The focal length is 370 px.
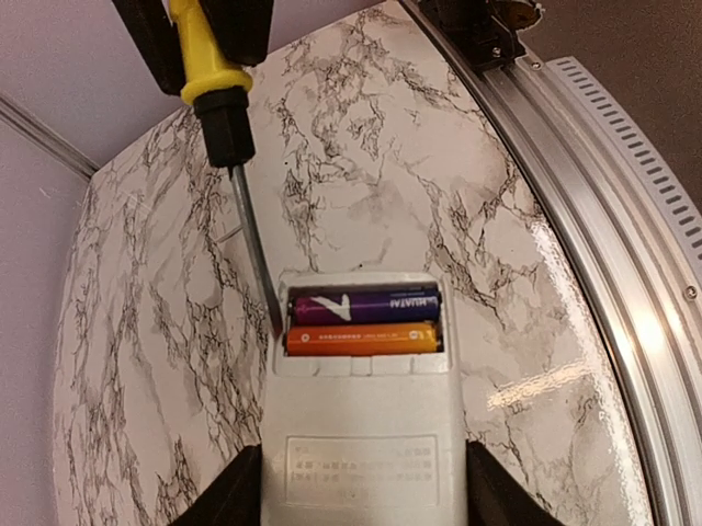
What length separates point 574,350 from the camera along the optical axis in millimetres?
227

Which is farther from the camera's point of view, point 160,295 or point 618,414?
point 160,295

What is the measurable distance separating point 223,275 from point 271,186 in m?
0.111

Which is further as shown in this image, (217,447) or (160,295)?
(160,295)

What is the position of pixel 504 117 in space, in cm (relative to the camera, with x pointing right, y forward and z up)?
(14.2, 32.1, 14.9)

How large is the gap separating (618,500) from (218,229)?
1.483ft

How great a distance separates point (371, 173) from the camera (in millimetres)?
352

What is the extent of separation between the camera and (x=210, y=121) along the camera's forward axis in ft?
0.266

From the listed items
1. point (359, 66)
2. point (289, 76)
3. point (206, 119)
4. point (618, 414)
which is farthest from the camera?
point (289, 76)

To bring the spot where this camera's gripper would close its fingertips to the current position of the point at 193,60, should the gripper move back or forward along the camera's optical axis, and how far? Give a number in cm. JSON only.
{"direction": "back", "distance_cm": 1.9}

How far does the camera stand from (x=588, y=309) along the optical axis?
233mm

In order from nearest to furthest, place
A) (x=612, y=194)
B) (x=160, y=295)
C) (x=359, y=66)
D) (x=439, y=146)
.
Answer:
1. (x=612, y=194)
2. (x=439, y=146)
3. (x=160, y=295)
4. (x=359, y=66)

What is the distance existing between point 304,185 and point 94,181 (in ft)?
1.843

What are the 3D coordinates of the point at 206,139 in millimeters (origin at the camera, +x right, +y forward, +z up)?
(-37, 83, 33)

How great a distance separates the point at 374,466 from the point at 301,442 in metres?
0.019

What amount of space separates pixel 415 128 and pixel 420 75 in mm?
89

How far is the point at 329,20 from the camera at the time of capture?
1.710 feet

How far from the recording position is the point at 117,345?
15.80 inches

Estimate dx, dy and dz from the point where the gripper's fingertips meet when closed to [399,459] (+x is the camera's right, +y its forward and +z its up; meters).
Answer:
(0.009, -0.012, 0.008)

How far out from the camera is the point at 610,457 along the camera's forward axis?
0.189m

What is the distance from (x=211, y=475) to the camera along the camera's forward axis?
0.948ft

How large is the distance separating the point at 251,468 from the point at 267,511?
0.039 feet

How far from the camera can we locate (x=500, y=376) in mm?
240

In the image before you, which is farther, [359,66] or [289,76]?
[289,76]

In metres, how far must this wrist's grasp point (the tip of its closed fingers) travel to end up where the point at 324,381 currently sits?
0.026

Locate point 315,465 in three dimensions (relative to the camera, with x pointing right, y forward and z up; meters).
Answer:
(-0.010, 0.082, -0.048)

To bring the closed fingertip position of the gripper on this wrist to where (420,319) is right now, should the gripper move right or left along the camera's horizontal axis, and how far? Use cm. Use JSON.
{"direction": "right", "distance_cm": 1.7}
